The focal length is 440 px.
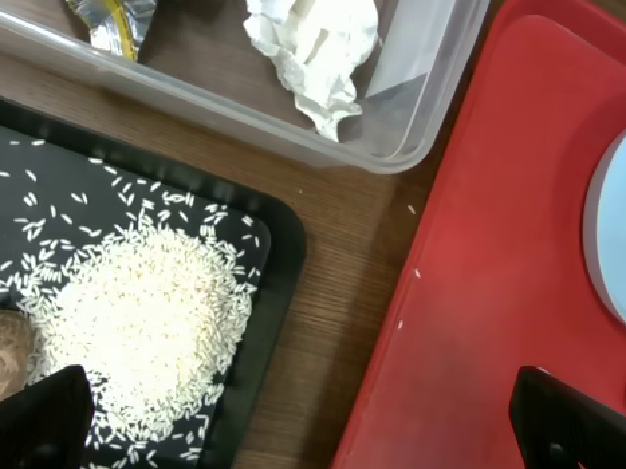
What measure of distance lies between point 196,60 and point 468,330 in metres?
0.239

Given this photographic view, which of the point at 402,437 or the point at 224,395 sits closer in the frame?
the point at 224,395

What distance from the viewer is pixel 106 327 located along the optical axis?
0.750 ft

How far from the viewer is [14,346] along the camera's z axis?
20.1 centimetres

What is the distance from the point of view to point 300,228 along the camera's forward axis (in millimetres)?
251

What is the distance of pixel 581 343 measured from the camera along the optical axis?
31.9cm

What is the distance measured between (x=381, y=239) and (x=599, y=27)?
21.2cm

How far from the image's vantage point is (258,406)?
258 millimetres

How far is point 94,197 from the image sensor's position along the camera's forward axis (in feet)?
0.738

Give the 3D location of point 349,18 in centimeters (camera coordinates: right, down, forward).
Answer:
(1.8, -10.8, 21.6)

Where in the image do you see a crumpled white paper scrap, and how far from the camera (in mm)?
[311,47], 221 mm

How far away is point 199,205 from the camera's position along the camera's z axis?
24.0 cm

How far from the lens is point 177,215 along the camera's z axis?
0.237 m

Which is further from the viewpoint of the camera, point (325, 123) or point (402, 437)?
point (402, 437)

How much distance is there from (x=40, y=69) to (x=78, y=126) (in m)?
0.040

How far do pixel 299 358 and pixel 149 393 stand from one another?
87mm

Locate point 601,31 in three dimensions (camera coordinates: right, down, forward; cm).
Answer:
(19.8, -14.0, 30.0)

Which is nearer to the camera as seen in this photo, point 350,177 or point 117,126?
point 117,126

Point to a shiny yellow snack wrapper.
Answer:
[110, 14]
